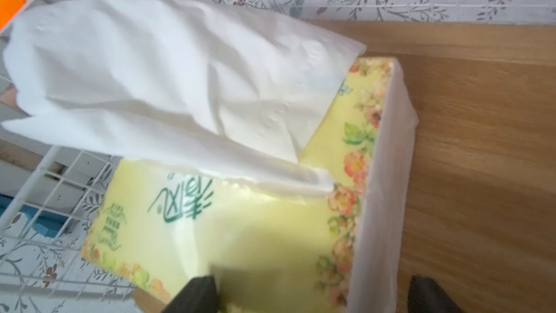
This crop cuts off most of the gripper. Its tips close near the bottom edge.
[request] What is the lateral distance, with direction, from the gripper tips to the loose tissue seen at x=170, y=76? No need to be exact.
[reply] 51 mm left
[request] Is the loose tissue seen at x=170, y=76 beyond where the jaws end up after a 20 mm advance along their pointing direction?
[reply] yes
